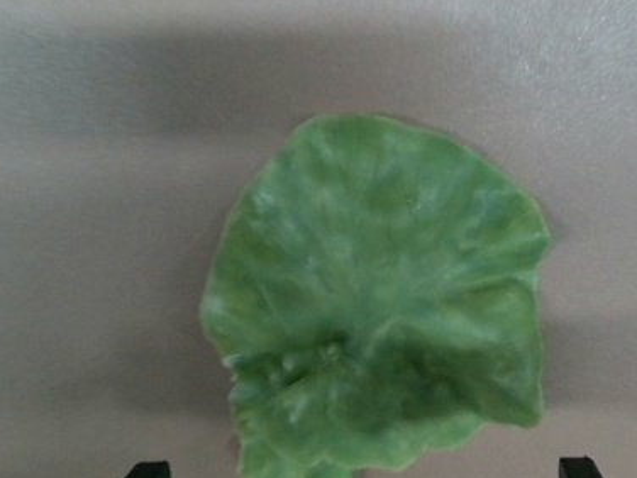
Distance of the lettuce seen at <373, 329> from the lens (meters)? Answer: 0.208 meters
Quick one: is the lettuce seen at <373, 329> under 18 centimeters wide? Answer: yes
